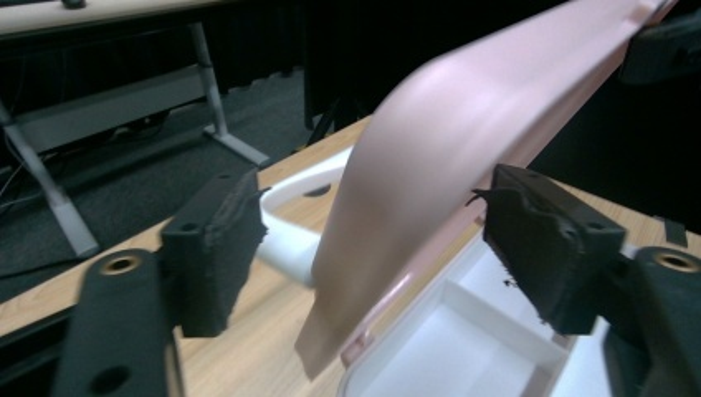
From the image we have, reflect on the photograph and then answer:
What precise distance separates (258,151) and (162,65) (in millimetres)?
770

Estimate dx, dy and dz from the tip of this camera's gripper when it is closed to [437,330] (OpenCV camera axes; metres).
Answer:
(0.049, 0.085, 0.113)

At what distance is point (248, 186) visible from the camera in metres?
0.10

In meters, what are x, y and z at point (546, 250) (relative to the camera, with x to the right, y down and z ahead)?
(0.043, 0.011, 0.078)

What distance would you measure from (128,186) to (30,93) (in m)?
0.54

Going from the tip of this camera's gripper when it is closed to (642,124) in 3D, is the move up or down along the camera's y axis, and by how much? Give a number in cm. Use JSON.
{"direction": "up", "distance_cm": 13.7}

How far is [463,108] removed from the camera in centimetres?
9.2

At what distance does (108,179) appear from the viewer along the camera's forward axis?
1634 mm

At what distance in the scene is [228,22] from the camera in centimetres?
213.6

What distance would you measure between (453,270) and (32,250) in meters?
1.63

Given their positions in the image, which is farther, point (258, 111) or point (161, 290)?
point (258, 111)

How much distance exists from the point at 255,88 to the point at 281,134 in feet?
2.25

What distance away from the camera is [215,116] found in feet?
5.82

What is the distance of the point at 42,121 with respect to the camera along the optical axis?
131.3 centimetres

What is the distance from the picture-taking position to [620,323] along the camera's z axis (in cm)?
6.7

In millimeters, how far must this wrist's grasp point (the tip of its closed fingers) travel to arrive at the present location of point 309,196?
392

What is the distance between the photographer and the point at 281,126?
202.5 centimetres

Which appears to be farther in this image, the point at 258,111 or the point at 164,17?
the point at 258,111

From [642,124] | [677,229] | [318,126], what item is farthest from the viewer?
[318,126]

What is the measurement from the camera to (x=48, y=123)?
133.0cm

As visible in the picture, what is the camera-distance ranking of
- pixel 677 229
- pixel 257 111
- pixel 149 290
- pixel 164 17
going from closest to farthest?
pixel 149 290, pixel 677 229, pixel 164 17, pixel 257 111

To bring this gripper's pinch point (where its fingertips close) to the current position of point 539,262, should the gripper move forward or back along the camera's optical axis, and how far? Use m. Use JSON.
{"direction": "back", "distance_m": 0.027}

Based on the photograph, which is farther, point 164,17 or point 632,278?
point 164,17

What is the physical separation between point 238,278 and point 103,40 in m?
1.08

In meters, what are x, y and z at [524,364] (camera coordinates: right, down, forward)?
(0.100, 0.095, 0.204)

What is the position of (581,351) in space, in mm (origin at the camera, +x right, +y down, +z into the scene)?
(137, 91, 212)

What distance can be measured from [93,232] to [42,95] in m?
0.70
